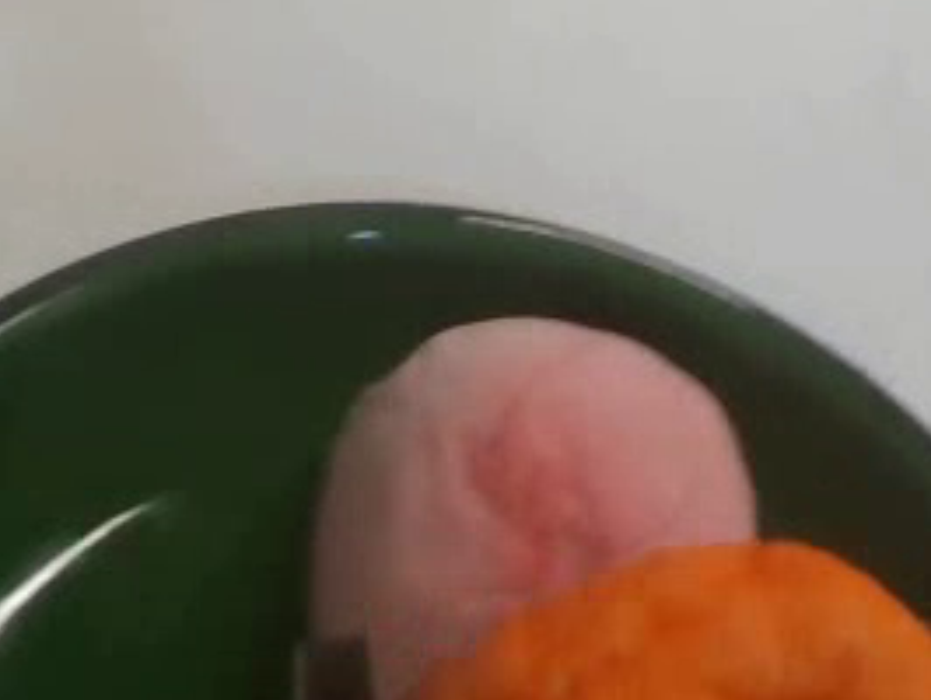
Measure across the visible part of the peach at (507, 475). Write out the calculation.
Actual span: about 6.4 cm
Opposite edges: (314, 568), (699, 385)
Apparent span = sqrt((699 - 314)^2 + (568 - 385)^2) = 426 px
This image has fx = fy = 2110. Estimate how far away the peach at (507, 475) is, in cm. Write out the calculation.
Distance = focal length * actual span / apparent span = 2110 * 6.4 / 426 = 31.7 cm
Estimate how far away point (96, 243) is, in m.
0.39
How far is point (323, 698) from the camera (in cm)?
16.4
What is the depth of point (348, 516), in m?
0.32
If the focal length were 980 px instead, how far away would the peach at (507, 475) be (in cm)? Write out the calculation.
Distance = focal length * actual span / apparent span = 980 * 6.4 / 426 = 14.7 cm
